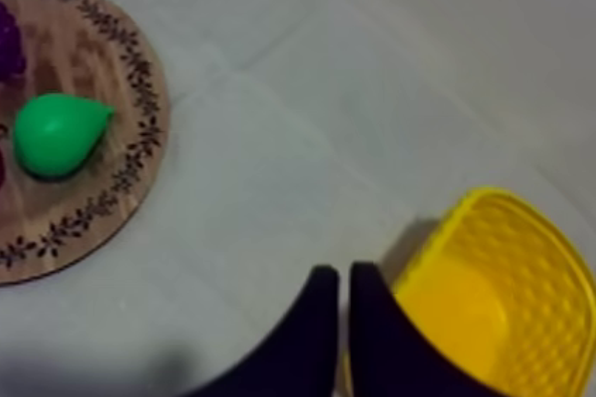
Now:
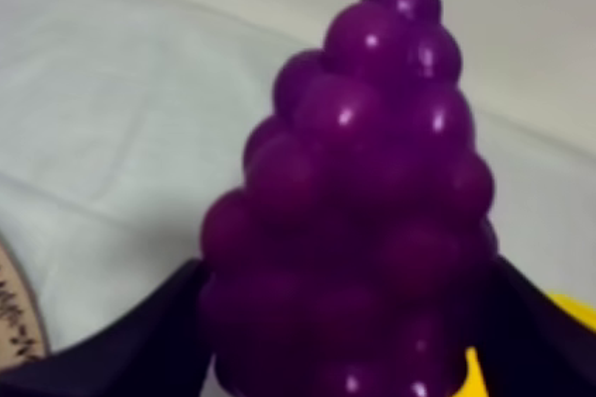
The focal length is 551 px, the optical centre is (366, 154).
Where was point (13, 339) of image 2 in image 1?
[141, 123]
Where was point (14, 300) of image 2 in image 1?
[154, 99]
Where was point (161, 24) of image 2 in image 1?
out of view
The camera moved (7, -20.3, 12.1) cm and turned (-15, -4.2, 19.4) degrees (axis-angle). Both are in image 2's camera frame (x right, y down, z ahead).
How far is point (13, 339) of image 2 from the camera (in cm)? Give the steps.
In image 1: (141, 123)
Lens distortion: too large to triangulate
Depth by eye ≈ 30.1 cm
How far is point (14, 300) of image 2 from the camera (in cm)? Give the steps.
In image 1: (154, 99)
Lens distortion: too large to triangulate
Depth by eye ≈ 31.1 cm
